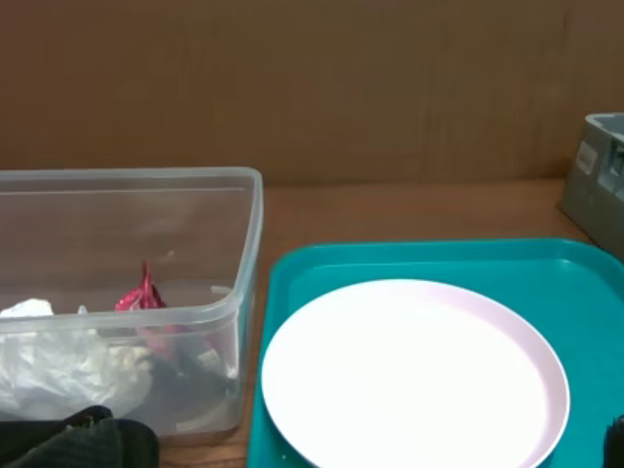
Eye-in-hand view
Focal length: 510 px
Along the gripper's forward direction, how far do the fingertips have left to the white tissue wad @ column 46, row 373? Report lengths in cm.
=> 12.3
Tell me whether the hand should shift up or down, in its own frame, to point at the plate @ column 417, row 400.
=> down
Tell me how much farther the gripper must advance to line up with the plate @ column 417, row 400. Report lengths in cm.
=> 17.0
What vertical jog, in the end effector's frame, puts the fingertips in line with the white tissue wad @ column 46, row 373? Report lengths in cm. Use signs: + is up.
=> -8.7
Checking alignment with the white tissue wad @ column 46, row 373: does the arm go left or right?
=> left
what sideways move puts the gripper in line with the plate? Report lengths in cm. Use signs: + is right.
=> +3.3
